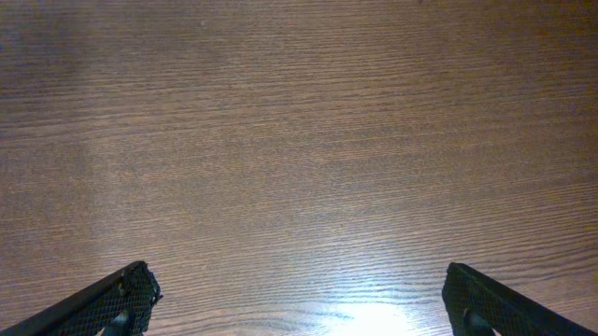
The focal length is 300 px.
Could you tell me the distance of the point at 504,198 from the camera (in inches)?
10.93

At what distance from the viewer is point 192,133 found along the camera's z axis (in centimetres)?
23.6

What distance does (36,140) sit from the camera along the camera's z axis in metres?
0.219

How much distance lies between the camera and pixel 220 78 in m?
0.240

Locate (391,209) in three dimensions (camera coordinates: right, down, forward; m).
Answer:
(0.082, 0.037, 0.261)

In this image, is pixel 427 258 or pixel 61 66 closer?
pixel 61 66

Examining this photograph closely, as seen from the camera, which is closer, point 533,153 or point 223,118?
point 223,118

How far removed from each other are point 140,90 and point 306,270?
0.193m

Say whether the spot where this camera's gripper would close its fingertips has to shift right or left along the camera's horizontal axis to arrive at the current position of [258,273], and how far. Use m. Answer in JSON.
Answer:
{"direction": "left", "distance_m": 0.030}

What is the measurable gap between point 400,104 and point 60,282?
30.2 cm

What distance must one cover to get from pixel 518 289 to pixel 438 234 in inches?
3.84

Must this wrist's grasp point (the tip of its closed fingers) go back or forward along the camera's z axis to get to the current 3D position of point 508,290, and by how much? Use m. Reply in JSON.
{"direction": "back", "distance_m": 0.023}

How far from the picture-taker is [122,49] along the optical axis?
229 millimetres

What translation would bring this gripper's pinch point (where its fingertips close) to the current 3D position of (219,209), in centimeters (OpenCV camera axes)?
(-6.1, -0.1, 14.4)

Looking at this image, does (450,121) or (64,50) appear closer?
(64,50)

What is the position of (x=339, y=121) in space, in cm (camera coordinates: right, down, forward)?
(3.6, -3.8, 25.4)

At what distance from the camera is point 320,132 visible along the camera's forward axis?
0.252m

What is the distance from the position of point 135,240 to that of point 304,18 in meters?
0.222

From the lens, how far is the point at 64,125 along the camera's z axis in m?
0.222

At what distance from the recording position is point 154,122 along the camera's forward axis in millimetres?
232

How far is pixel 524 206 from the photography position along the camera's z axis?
0.281 metres

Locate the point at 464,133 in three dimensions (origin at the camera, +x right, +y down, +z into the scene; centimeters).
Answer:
(15.2, -3.1, 27.2)

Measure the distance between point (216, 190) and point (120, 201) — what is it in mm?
71

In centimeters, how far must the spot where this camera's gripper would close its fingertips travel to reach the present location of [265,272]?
15.9

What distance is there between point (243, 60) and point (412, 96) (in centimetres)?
14.8
